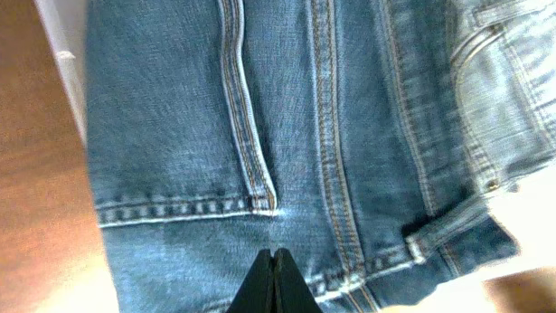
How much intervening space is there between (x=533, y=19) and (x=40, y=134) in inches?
16.99

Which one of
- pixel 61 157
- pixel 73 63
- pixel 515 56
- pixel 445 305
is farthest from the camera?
pixel 445 305

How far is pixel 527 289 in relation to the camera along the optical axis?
1.065 feet

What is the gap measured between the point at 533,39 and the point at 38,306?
51.4cm

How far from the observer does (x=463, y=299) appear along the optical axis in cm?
32.5

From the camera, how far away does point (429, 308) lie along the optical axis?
0.324 meters

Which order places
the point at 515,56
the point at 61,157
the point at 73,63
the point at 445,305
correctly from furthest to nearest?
the point at 445,305
the point at 61,157
the point at 515,56
the point at 73,63

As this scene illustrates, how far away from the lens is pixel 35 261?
0.308m

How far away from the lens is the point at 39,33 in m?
0.281

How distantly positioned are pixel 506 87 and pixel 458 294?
23.7 cm

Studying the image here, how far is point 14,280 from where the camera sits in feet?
1.015

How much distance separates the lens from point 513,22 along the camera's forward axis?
0.204 m

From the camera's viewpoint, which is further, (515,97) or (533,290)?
(533,290)

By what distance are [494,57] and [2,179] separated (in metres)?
0.454

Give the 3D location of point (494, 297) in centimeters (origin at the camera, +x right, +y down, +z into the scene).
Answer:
(24.5, 15.9, 32.5)

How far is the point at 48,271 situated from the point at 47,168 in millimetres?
112

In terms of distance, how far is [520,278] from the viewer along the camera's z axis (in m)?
0.322

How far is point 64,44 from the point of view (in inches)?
6.30

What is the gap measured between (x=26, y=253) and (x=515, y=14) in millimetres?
487

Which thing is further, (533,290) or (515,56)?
(533,290)

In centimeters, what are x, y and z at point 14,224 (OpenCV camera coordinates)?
(-27.5, 7.1, 30.2)

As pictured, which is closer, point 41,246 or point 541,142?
point 541,142

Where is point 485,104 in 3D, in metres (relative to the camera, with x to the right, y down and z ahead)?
(0.150, -0.038, 0.211)
